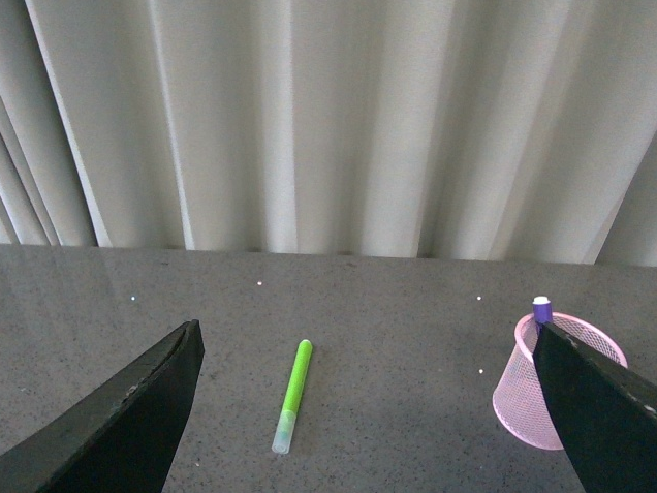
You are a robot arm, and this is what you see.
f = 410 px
<question>Less than 11 inches from the camera: is that where pixel <394, 456> is?</question>
<answer>no</answer>
<question>Distance of pixel <223, 100> from the lens? (Unit: inches)</question>
<answer>Maybe 21.5 inches.</answer>
<question>Is pixel <464, 440> further back in the scene than pixel <506, 290>?</question>
<answer>no</answer>
<question>Along the viewing direction, how far away is pixel <4, 284>? (Unit: inches)</question>
<answer>I'd say 21.9 inches.</answer>
<question>What depth does the camera see pixel <6, 147> at? (Unit: inches)</question>
<answer>About 21.4 inches from the camera.</answer>
<question>Camera distance of pixel <539, 128>? (Unit: inches)</question>
<answer>That's 22.0 inches.</answer>
<question>distance pixel <4, 284> and pixel <223, 100>
(Unit: inches)</question>
<answer>~15.4 inches</answer>
